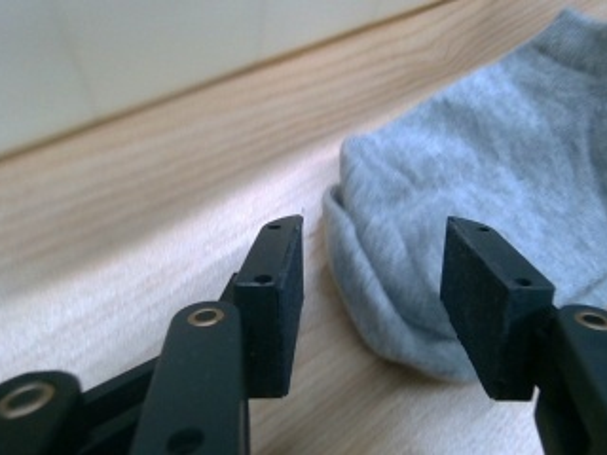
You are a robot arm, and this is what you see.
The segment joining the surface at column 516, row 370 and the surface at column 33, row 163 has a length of 13.3 cm.
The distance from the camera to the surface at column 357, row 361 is 10.6 cm.
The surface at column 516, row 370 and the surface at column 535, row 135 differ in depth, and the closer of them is the surface at column 516, row 370.
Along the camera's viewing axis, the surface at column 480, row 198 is 12.1 cm out.
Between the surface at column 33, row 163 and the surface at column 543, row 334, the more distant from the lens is the surface at column 33, row 163.
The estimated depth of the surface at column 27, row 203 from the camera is 11.6 cm.
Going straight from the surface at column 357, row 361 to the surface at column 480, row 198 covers 6.1 cm.
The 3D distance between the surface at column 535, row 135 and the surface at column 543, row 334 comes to 9.4 cm.
